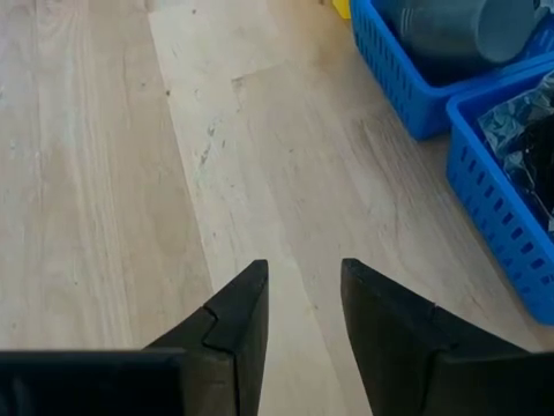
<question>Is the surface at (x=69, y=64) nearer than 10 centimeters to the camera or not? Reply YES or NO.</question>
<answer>NO</answer>
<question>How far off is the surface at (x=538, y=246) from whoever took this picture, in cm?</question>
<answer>14.2 centimeters</answer>
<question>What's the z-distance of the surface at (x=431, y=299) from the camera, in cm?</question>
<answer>18.9 centimeters</answer>
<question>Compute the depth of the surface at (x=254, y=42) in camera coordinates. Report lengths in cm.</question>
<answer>27.7 centimeters</answer>
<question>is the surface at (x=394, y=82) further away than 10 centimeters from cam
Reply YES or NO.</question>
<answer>YES</answer>
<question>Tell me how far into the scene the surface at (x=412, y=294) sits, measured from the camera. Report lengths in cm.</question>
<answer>8.0 centimeters</answer>
